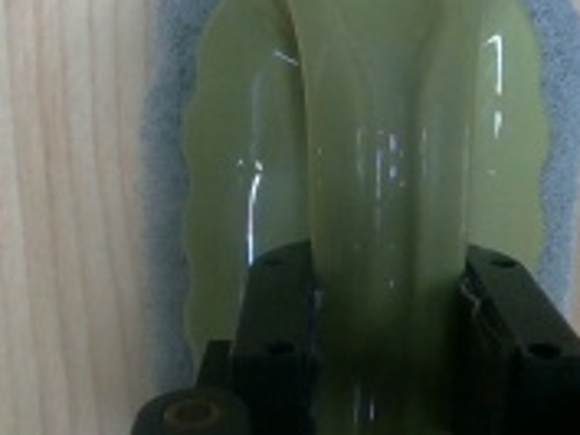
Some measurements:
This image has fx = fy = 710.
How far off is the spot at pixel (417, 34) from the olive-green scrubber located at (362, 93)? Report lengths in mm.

11

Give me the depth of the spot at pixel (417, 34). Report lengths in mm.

93

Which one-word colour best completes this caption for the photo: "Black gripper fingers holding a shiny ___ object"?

Green

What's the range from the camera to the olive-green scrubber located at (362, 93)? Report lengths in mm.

92

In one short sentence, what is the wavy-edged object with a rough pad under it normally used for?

It is normally used for scrubbing surfaces clean.

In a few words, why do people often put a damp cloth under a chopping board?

To stop it slipping

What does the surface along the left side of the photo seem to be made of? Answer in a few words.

Light-coloured wood

